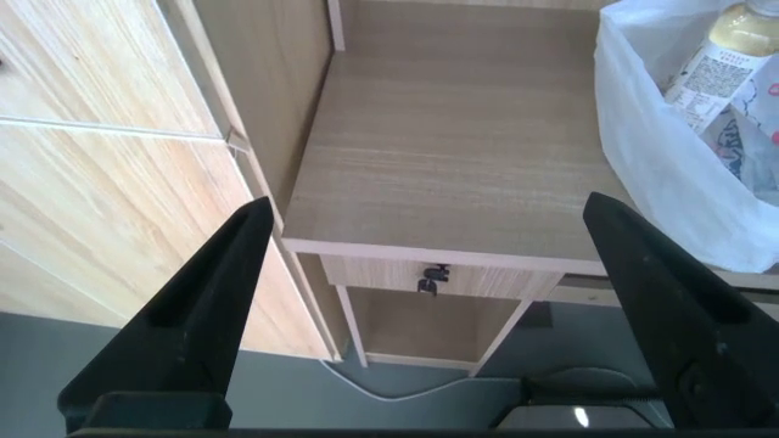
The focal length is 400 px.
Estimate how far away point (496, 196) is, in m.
0.450
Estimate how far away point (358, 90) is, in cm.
54.4
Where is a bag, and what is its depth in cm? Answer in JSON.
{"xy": [694, 200], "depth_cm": 36.8}
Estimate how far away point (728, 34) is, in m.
0.401
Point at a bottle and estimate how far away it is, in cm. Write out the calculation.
Location: (739, 46)
Endpoints: (706, 37), (749, 77)
Apparent size = sqrt((749 - 706)**2 + (77 - 37)**2) = 59 px
True size ~ 6.0 cm
Distance from the camera = focal length * true size / apparent size = 400 * 6.0 / 59 = 40.7 cm
